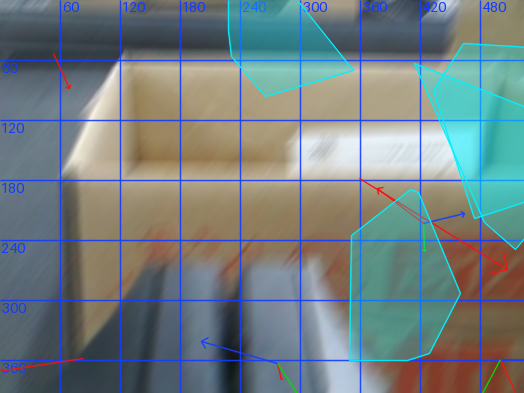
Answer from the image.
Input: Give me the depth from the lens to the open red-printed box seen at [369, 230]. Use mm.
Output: Roughly 223 mm.
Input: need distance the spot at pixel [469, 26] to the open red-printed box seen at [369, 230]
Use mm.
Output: Around 263 mm.
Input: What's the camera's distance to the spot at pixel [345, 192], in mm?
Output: Looks like 218 mm.
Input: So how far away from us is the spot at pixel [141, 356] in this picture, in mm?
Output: 81 mm from the camera.
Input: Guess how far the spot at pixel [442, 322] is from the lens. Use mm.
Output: Estimated at 239 mm.
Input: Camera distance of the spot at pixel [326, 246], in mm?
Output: It's roughly 224 mm from the lens.
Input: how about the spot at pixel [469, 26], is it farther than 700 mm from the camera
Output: nope
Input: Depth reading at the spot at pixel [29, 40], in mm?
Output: Around 956 mm.
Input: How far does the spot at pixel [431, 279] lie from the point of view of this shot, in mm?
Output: Close to 232 mm.
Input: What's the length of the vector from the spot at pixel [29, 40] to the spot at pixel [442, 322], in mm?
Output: Around 865 mm, point to point.
